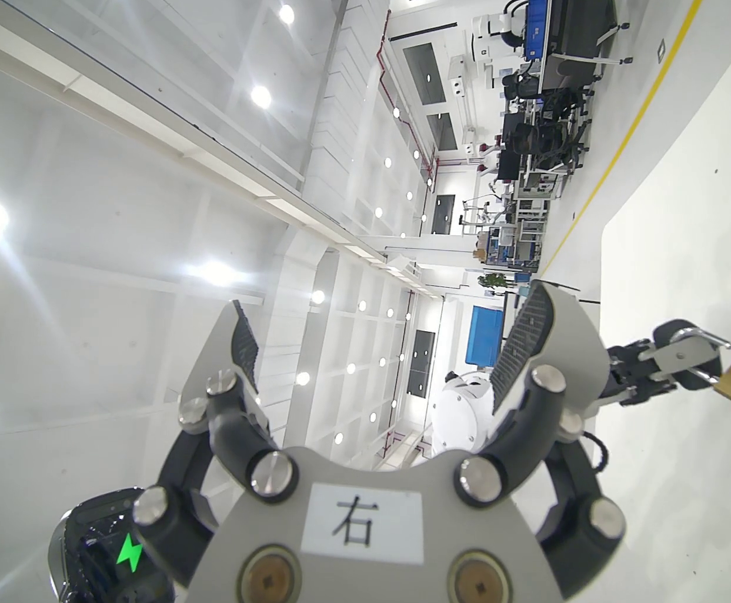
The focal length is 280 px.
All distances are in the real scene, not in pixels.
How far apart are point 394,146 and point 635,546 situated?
6531mm

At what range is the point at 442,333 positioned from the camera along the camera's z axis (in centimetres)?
644.3

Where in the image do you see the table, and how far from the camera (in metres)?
(662, 265), 0.387 metres

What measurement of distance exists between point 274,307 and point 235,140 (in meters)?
2.173

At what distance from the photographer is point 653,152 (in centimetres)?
181.8

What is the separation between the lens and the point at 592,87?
330.9cm

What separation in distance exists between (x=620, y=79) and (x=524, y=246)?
347.1 centimetres

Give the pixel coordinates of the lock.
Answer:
(727, 380)

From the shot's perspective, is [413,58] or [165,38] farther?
[413,58]

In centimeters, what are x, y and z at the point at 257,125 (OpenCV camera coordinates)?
(-141.5, -231.5, 354.0)

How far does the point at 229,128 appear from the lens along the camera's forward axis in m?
3.266

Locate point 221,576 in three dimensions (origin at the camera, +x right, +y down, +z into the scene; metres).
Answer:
(-0.025, 0.049, 0.048)

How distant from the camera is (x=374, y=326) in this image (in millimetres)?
6401

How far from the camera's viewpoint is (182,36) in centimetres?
265.6

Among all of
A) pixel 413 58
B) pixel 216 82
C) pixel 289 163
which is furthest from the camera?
pixel 413 58

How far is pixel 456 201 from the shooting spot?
630.1 cm

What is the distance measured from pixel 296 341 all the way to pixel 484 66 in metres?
4.584

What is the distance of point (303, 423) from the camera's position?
4.574 meters
